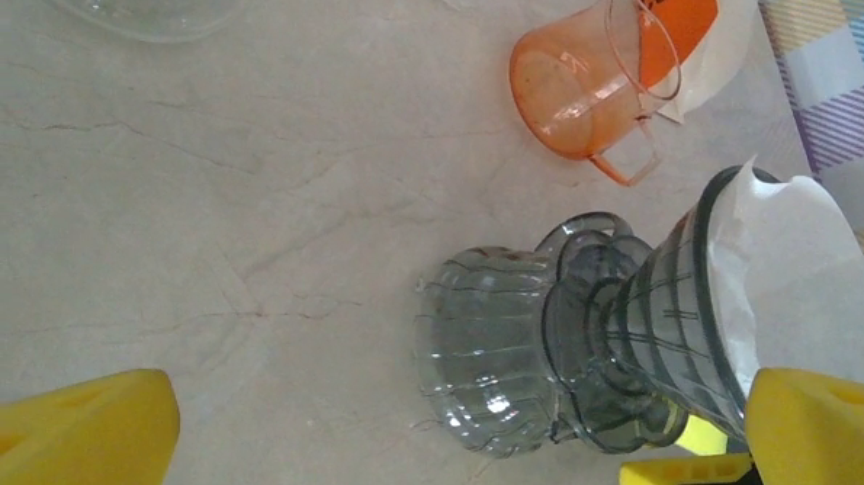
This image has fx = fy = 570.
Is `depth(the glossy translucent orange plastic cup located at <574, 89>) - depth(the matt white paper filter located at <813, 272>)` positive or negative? Positive.
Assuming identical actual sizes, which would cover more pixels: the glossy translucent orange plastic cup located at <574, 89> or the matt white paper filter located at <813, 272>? The matt white paper filter.
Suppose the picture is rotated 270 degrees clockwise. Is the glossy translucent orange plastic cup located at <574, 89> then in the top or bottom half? Top.
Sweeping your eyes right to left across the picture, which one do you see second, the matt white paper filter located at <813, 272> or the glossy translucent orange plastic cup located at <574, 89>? The glossy translucent orange plastic cup.
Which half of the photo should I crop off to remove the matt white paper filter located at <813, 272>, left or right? Right.
